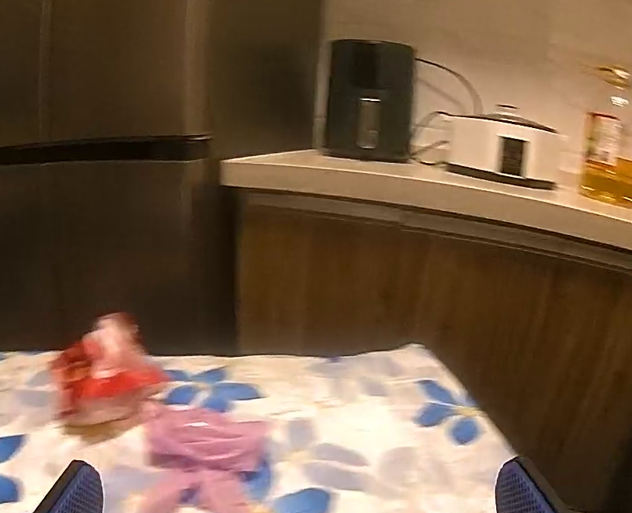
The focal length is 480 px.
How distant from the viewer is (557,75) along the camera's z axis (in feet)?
3.81

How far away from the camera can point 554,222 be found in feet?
2.45

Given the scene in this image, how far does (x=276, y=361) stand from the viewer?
0.50 m

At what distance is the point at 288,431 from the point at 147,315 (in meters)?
0.62

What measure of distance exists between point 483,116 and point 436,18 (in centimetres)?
43.4

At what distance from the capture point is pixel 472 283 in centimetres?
83.1

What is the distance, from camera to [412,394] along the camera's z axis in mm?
449

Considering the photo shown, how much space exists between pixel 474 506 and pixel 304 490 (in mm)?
125

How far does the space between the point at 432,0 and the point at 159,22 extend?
0.83m

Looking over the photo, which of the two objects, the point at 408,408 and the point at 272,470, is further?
the point at 408,408

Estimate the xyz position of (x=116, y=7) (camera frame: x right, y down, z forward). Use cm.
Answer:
(-35.6, -47.9, 75.4)

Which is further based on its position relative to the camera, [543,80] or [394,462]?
[543,80]

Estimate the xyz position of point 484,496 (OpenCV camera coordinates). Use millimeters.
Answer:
(128, 173, 308)

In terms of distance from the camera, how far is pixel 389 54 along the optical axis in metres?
1.10

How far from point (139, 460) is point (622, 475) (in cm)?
37.4

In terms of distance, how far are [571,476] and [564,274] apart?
0.45 metres

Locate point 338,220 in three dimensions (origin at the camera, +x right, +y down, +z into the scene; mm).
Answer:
(41, -67, 882)

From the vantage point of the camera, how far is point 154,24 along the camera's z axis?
2.438ft

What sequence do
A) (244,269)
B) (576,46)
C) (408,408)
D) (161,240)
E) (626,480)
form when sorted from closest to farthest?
(626,480) < (408,408) < (161,240) < (244,269) < (576,46)

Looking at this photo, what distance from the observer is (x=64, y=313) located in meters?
0.98

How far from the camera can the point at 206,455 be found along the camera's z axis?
11.28 inches

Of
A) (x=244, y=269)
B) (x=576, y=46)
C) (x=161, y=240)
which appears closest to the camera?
(x=161, y=240)

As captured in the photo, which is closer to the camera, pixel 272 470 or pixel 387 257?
pixel 272 470
